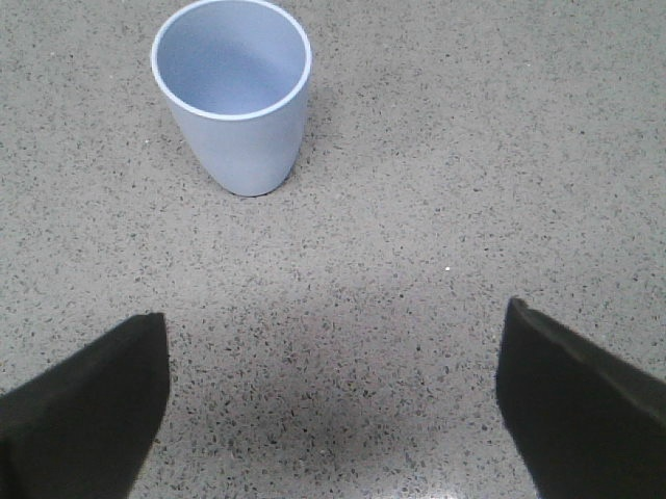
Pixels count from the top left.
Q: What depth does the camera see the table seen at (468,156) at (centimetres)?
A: 36 cm.
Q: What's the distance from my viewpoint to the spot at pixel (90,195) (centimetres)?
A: 33 cm.
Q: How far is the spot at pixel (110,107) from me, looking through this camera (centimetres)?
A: 36 cm.
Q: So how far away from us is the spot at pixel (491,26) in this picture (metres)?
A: 0.41 m.
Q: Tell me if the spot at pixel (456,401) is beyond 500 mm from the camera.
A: No.
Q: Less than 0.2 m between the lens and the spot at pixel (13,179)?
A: No.
